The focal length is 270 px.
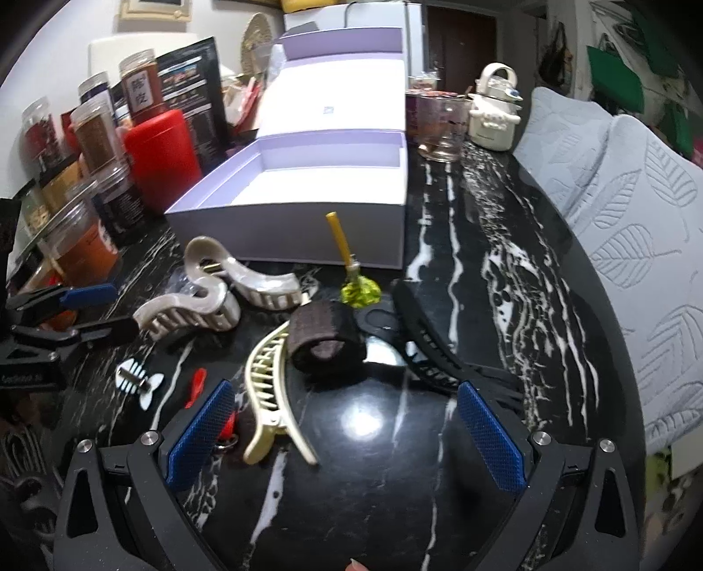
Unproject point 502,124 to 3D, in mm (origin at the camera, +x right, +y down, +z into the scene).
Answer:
(297, -334, 369)

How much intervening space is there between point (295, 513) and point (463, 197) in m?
0.345

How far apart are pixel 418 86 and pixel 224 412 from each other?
34.03 inches

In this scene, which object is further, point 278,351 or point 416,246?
point 416,246

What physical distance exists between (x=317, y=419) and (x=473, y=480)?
94 millimetres

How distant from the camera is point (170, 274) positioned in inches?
9.35

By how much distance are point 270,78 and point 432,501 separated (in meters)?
0.752

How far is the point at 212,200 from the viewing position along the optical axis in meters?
0.278

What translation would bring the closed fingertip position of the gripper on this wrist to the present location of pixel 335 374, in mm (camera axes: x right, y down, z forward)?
(-8, 8, 28)

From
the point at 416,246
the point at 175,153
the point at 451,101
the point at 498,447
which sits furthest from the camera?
the point at 451,101

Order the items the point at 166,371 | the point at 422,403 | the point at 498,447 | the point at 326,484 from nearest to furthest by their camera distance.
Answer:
the point at 498,447, the point at 326,484, the point at 422,403, the point at 166,371

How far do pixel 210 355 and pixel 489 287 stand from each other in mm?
216

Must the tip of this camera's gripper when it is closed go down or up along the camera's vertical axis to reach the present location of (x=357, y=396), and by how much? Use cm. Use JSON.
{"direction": "down", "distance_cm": 1.9}

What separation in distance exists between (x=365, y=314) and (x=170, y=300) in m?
0.130

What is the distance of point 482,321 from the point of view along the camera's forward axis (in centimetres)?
17.4

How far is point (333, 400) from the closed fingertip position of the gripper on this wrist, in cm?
2.9

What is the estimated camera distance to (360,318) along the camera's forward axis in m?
0.143

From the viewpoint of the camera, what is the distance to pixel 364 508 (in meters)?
0.105

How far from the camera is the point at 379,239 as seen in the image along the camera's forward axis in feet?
0.646

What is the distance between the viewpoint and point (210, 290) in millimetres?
163

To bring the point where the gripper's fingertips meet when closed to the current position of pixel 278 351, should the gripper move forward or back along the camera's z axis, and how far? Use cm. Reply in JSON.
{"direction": "forward", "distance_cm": 2.2}

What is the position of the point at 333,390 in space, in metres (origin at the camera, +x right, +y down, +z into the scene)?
(-0.008, 0.053, 0.151)

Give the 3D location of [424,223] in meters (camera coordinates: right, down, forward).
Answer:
(0.079, -0.077, 0.257)

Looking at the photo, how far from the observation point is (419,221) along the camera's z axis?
0.849ft

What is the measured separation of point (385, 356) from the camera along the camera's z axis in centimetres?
16.4

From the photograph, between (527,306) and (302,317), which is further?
(527,306)

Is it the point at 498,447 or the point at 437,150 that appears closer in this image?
the point at 498,447
